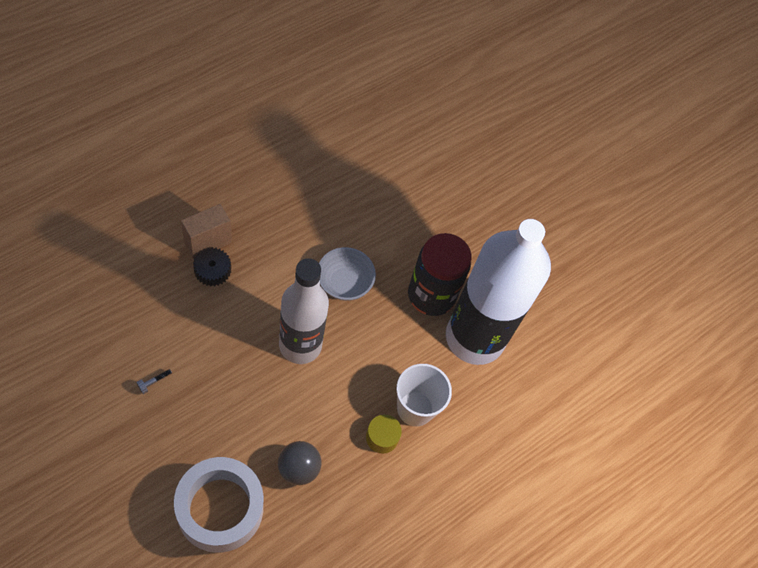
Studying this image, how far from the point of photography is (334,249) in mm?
1356

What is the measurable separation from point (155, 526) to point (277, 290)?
36.4 cm

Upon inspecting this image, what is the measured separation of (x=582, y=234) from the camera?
57.12 inches

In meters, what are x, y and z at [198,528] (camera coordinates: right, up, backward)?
(-0.220, -0.297, -1.146)

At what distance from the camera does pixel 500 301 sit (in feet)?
3.776

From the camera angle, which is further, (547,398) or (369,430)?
(547,398)

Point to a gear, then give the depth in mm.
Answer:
[212,266], 1353 mm

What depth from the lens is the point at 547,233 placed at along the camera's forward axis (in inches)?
56.88

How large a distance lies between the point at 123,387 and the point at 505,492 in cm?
52.8

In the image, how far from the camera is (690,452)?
1.314 meters

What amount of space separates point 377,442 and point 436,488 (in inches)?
3.97

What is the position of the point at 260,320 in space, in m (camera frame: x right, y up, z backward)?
(-0.167, -0.051, -1.327)

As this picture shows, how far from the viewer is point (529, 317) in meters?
1.378

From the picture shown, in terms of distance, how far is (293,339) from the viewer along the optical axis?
1231mm

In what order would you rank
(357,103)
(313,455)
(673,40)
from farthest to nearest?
(673,40) → (357,103) → (313,455)

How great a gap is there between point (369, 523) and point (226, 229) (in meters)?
0.451

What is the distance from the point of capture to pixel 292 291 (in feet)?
3.812

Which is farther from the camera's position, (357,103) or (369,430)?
(357,103)
